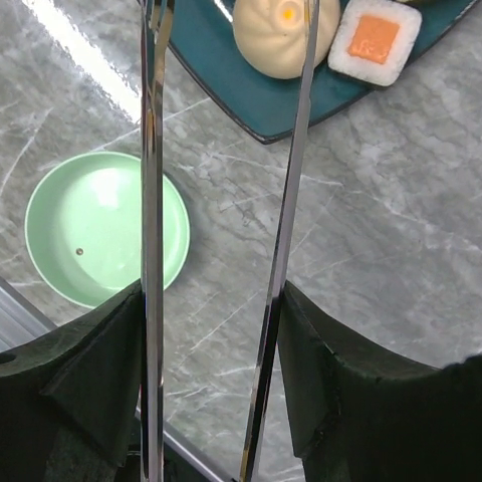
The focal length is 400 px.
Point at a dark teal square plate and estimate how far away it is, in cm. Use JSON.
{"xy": [260, 102], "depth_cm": 24.4}
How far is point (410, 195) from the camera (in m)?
0.274
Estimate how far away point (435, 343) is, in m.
0.316
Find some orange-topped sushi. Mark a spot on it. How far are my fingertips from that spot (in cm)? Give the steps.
Where the fingertips would meet: pixel (212, 287), depth: about 14.9 cm
Orange-topped sushi: pixel (376, 35), depth: about 20.9 cm
Forward = object depth - fingertip depth = 20.9 - 14.9 = 6.0 cm
Right of the fingertips: about 8.5 cm
Down from the fingertips: about -12.7 cm
Straight-line distance = sqrt(forward^2 + right^2 + down^2) = sqrt(6.0^2 + 8.5^2 + (-12.7)^2) = 16.4 cm
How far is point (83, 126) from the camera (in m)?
0.283
